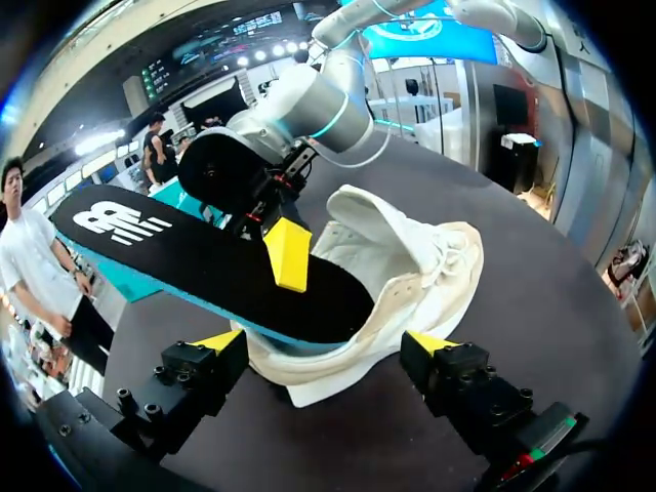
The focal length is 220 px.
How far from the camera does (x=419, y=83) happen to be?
256.1 cm

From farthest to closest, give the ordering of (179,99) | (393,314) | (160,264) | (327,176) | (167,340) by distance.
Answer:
1. (179,99)
2. (327,176)
3. (167,340)
4. (393,314)
5. (160,264)

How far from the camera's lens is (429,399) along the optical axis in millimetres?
66

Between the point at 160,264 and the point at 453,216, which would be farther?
the point at 453,216

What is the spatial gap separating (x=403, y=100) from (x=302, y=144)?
2288 mm

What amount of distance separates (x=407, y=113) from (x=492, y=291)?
405.6 centimetres

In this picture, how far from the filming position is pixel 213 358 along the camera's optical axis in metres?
0.065

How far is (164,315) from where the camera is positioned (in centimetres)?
31.6

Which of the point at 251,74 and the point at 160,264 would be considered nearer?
the point at 160,264

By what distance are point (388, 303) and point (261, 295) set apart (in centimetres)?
7.7

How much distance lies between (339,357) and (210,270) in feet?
0.315

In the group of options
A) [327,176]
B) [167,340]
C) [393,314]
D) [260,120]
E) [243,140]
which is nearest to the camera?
[393,314]

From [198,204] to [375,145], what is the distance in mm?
606

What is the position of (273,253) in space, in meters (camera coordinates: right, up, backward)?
(-0.032, -0.002, -0.128)

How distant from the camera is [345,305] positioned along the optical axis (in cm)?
14.4

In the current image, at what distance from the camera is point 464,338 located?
18.5 centimetres

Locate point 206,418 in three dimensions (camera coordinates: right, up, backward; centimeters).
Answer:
(-14.3, -20.0, -17.1)

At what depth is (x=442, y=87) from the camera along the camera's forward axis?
2101mm

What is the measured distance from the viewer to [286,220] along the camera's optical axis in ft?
0.435

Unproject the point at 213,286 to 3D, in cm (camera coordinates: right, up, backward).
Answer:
(-5.4, -1.7, -9.4)

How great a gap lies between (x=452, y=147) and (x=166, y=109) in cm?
671.1

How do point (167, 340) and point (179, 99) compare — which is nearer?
point (167, 340)

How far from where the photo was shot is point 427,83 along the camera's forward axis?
2416 mm
